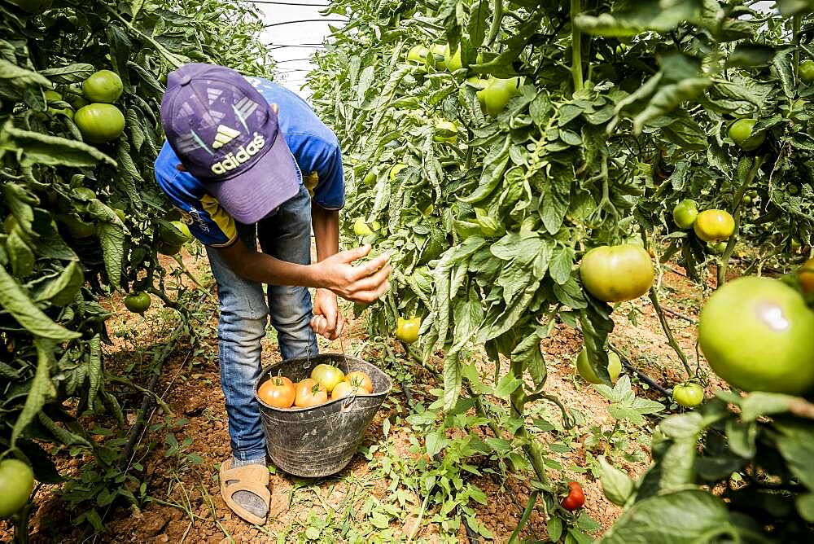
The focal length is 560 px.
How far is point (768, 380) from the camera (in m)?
0.50
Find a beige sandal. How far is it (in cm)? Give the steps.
Position in the image: (244, 484)
Edges: (230, 459), (262, 524)
Apparent span = sqrt((262 - 230)^2 + (524 - 459)^2) = 72 px
True span ≈ 17.4 cm
Distance from the camera = focal length * true span / apparent span = 560 * 17.4 / 72 = 135.3 cm
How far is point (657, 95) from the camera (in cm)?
50.5
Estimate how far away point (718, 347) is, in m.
0.52
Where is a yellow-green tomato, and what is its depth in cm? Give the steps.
Position in the image: (617, 272)
Edges: (579, 274), (653, 271)
Apparent span = sqrt((653 - 579)^2 + (274 - 271)^2) = 74 px
True span ≈ 9.3 cm
Distance from the camera = focal length * true span / apparent span = 560 * 9.3 / 74 = 70.4 cm
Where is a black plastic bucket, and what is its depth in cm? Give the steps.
Position in the image: (323, 422)
Edges: (274, 462), (375, 366)
Apparent span = sqrt((375 - 274)^2 + (462 - 366)^2) = 139 px
True span ≈ 33.1 cm
Distance from the camera = focal length * true span / apparent span = 560 * 33.1 / 139 = 133.4 cm
